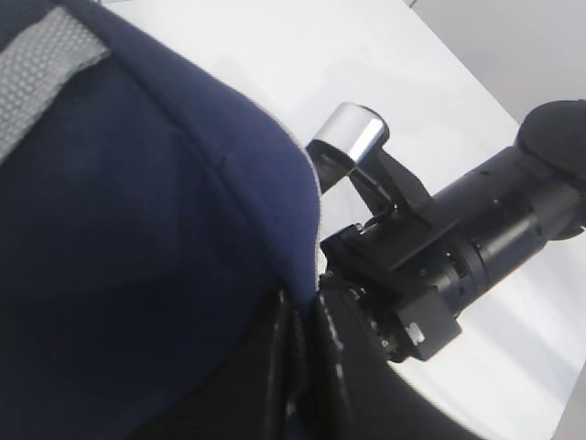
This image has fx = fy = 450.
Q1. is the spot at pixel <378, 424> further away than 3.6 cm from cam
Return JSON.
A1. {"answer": true}

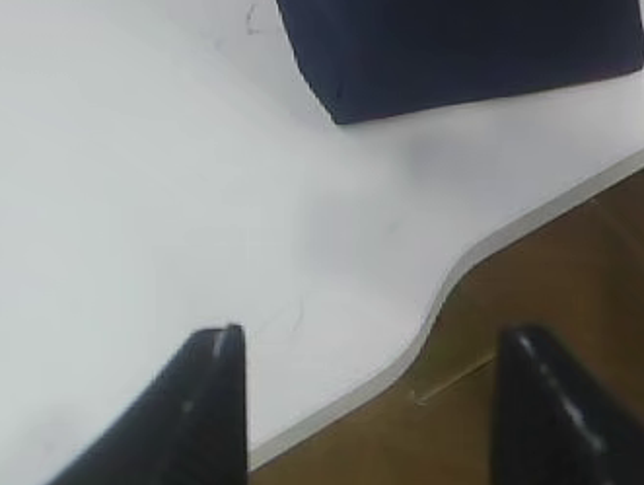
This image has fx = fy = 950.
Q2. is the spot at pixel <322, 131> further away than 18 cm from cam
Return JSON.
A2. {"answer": true}

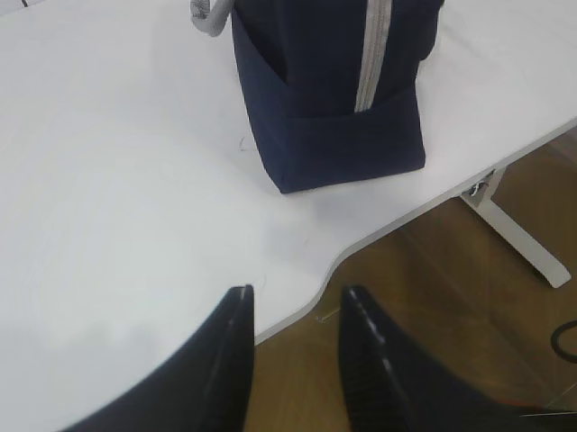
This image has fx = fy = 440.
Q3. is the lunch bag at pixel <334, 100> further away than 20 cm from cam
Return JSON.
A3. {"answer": true}

